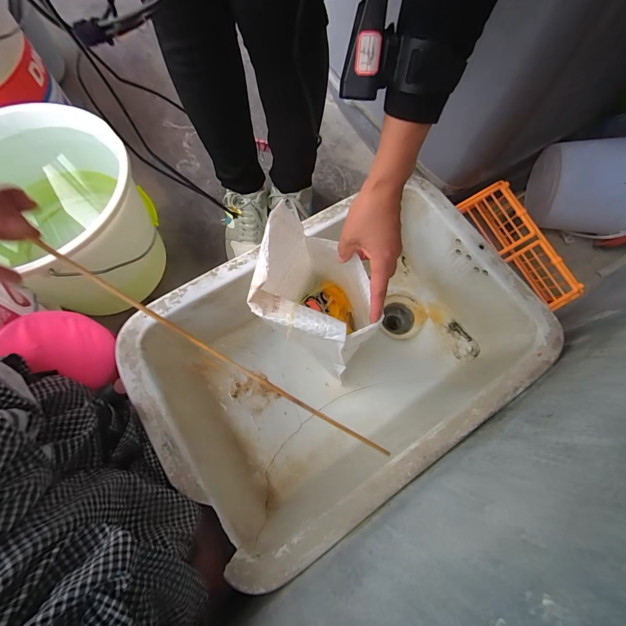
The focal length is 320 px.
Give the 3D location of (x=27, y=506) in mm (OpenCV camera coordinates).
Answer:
(-226, 153, 253)

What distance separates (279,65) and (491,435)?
21.31 inches

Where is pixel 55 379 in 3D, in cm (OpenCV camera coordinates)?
(-32.3, 8.4, 40.1)

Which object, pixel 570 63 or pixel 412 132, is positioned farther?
pixel 570 63

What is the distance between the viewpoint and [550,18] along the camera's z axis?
1.316ft

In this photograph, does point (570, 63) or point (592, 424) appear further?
point (570, 63)

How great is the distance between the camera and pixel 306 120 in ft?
1.582

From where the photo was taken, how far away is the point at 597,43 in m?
0.447

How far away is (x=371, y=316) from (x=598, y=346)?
12.31 inches

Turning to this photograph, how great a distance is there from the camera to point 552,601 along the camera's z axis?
0.557ft

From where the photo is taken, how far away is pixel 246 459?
0.551 metres

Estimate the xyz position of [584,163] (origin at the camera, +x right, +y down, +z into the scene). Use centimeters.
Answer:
(52.5, -28.8, 61.7)

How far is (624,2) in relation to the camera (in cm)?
39.0

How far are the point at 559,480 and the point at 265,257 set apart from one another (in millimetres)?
326

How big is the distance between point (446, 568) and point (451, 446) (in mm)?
208

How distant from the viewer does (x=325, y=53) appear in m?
0.433

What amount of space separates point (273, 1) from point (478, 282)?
1.577 feet

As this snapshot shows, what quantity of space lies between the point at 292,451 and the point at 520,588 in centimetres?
42.1

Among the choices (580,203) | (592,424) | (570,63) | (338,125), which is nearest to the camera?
(592,424)

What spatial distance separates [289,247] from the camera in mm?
393

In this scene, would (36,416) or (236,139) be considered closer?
(36,416)

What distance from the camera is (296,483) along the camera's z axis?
53.9 centimetres

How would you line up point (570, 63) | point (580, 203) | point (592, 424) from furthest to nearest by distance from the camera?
point (580, 203) → point (570, 63) → point (592, 424)
